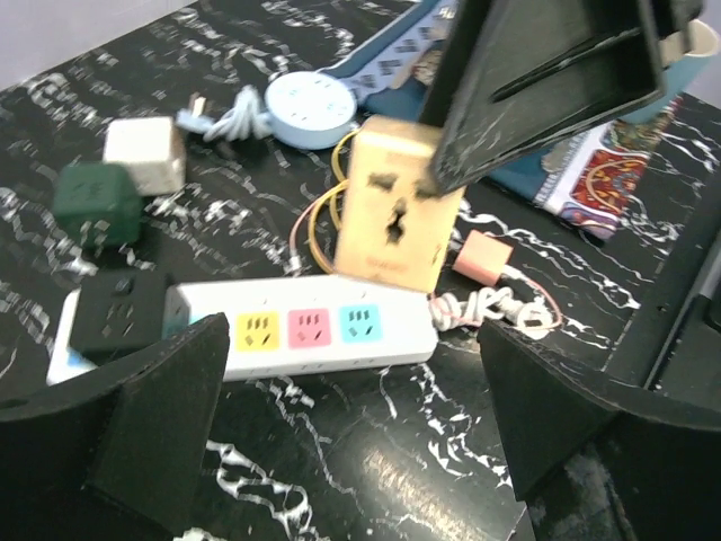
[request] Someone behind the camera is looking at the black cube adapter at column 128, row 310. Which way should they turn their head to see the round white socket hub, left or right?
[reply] right
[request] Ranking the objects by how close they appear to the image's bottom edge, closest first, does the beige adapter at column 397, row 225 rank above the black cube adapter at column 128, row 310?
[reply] no
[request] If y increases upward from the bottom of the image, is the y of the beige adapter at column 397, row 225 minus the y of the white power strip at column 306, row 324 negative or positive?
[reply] positive
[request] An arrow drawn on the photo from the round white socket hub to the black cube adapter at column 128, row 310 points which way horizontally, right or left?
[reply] left
